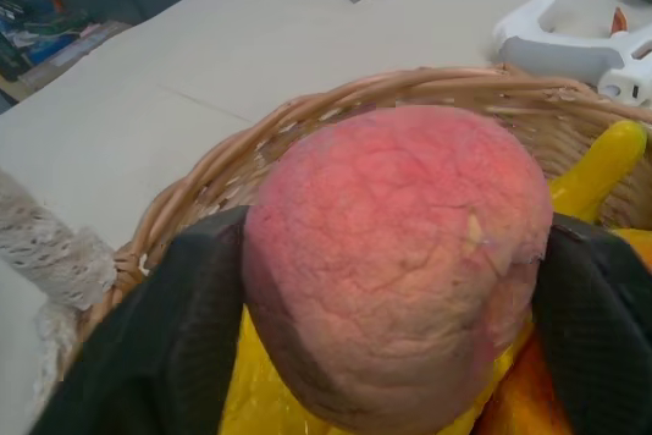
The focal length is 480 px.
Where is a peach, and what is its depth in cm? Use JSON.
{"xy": [398, 225], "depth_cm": 7.1}
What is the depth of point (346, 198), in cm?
7.5
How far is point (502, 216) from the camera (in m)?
0.074
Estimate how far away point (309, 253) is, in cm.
7.3
